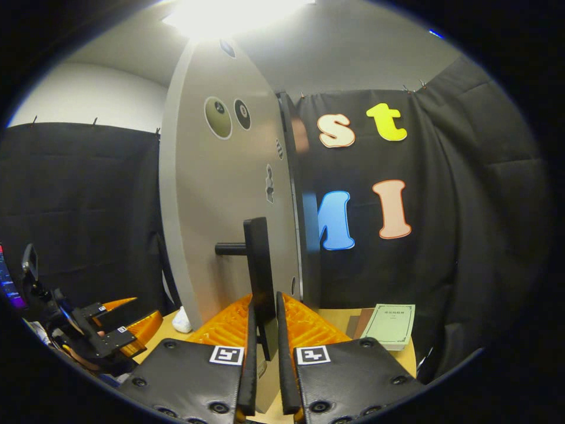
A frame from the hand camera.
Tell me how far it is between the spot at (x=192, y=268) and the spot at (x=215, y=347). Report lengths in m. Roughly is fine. about 0.05 m
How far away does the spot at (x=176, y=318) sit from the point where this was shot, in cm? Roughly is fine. about 35 cm
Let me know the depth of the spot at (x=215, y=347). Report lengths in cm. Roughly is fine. about 6 cm
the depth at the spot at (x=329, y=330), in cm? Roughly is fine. about 8 cm
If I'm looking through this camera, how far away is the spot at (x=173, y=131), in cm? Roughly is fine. about 9 cm
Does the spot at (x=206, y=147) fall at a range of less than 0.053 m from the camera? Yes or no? no
